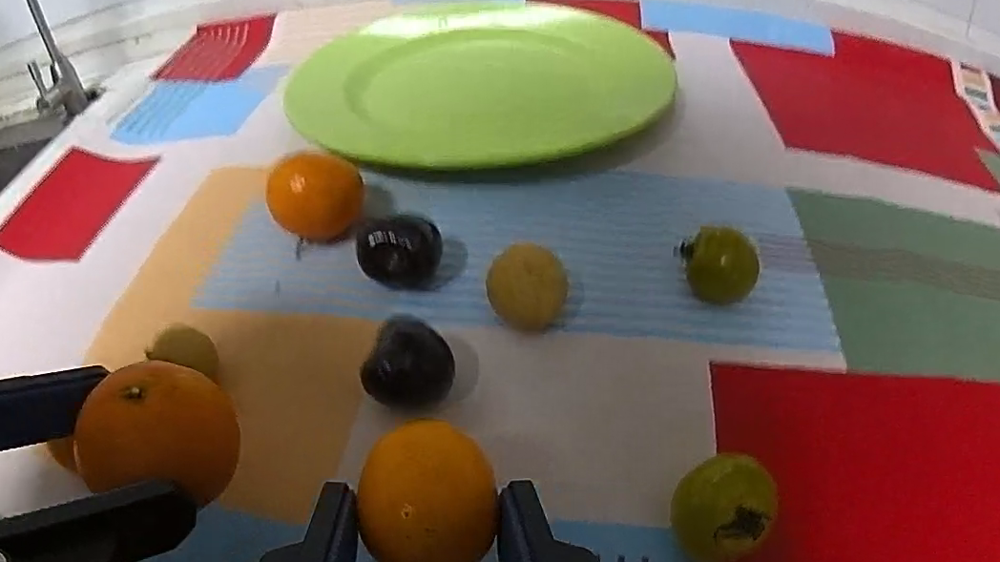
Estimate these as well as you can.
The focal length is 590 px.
Input: Placing cropped thumbnails of the metal faucet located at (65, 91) and the smaller orange located at (314, 194) side by side in their original left-to-right order, which would be at the left end, the smaller orange located at (314, 194) or the metal faucet?
Output: The metal faucet.
Input: After rotating the image 360 degrees, is the metal faucet on the right or left of the smaller orange located at (314, 194)?
Output: Left.
Input: After exchanging the positions of the metal faucet and the large orange located at (426, 495), would the camera see the large orange located at (426, 495) as the more distant of the two?
Output: Yes.
Input: Relative to the smaller orange located at (314, 194), does the large orange located at (426, 495) belong to the foreground or the background of the shot?
Output: The foreground.
Input: Suppose a haze effect is added that grows stronger toward the bottom of the picture; which of the smaller orange located at (314, 194) or the large orange located at (426, 495) looks hazier?
Output: The large orange.
